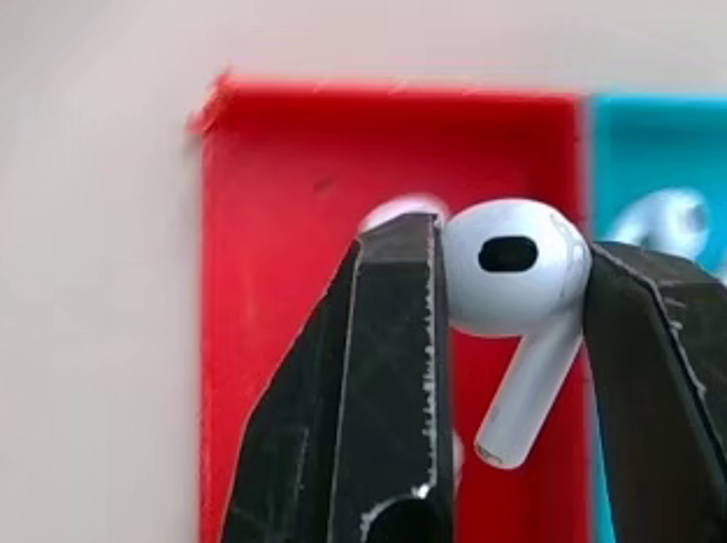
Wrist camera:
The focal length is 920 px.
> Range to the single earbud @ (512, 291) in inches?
3.8 inches
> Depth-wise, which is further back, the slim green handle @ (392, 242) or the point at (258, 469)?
Slim green handle not found
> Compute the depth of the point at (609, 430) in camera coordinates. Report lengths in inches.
3.4 inches
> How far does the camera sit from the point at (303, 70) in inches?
7.6 inches
